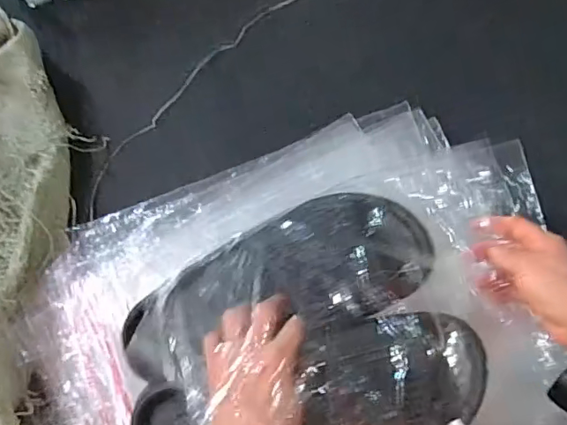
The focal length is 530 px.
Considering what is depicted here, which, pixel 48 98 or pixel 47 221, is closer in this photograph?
pixel 47 221

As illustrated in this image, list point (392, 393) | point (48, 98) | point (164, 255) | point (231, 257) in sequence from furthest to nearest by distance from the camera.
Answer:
1. point (48, 98)
2. point (164, 255)
3. point (231, 257)
4. point (392, 393)

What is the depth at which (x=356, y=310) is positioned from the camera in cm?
39.8

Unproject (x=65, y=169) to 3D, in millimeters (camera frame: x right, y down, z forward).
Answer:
(-222, -44, 539)

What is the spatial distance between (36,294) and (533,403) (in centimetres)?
46.0

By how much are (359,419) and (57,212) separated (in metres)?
0.349

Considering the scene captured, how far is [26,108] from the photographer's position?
0.566 meters

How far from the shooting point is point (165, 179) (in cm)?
58.8

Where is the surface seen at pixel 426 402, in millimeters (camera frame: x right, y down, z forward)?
(104, 139, 384)

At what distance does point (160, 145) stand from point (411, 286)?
0.315m

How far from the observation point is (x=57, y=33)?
590 millimetres

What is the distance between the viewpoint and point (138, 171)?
576 mm

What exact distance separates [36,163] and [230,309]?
0.874 feet

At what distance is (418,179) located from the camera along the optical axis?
50.4cm

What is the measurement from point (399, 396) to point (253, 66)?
40.6 centimetres

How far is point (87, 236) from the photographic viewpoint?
52.0 cm

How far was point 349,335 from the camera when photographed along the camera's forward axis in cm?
39.0

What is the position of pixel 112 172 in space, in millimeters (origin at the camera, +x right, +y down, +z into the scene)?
(-182, -43, 564)

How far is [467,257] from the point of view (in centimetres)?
46.3

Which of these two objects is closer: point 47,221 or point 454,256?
point 454,256

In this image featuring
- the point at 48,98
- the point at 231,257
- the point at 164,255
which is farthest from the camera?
the point at 48,98

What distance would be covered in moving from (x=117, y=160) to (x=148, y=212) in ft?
0.274
